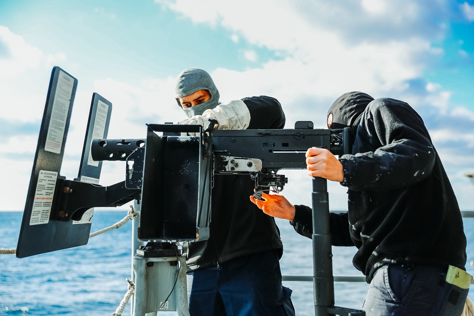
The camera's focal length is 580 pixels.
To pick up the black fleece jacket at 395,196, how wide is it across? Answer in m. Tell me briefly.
Around 0.63 meters across.
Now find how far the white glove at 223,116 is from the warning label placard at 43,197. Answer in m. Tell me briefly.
~0.85 meters
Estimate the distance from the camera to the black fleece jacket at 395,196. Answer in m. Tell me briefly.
2.35 meters.
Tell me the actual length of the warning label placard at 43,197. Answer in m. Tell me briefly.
I'd say 0.23 meters.
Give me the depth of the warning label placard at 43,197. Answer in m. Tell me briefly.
Depth: 2.44 meters.
